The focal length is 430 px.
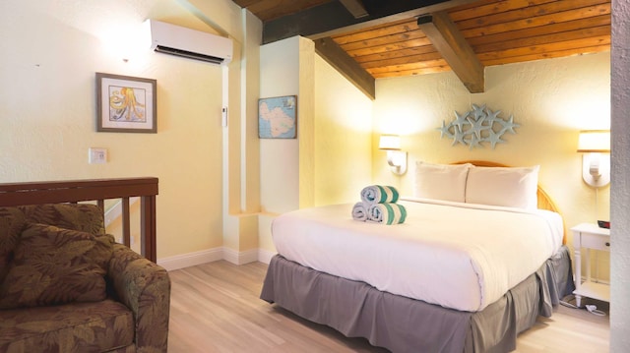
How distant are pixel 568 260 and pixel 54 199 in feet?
12.1

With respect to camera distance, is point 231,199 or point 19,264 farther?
point 231,199

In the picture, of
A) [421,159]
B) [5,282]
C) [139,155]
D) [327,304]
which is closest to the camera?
[5,282]

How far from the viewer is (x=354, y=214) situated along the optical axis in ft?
9.70

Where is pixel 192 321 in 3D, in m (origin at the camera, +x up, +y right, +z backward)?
(-0.99, -0.84, -2.93)

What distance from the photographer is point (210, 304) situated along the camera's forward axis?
3.24 meters

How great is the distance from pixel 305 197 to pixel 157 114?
1600mm

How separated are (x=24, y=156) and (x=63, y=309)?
6.45 ft

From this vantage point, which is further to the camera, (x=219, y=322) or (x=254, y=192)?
(x=254, y=192)

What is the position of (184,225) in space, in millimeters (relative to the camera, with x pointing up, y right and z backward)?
(-488, -1293, -4238)

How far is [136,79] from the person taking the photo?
3805mm

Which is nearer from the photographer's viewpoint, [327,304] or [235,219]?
[327,304]

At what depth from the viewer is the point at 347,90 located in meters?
5.07

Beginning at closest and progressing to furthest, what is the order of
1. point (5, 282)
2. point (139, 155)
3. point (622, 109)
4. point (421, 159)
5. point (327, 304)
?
point (622, 109) < point (5, 282) < point (327, 304) < point (139, 155) < point (421, 159)

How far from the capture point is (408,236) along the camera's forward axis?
2434 mm

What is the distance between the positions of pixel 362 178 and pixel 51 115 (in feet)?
10.9

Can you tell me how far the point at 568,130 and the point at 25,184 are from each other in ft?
13.3

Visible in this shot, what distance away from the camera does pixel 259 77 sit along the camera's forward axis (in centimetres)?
450

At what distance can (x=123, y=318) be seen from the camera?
183cm

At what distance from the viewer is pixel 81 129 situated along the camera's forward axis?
11.6ft

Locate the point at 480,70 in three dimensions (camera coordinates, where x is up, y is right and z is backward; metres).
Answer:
(1.04, 1.63, -4.20)

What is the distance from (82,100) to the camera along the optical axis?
3.53 metres

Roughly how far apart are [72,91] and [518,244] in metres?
3.50
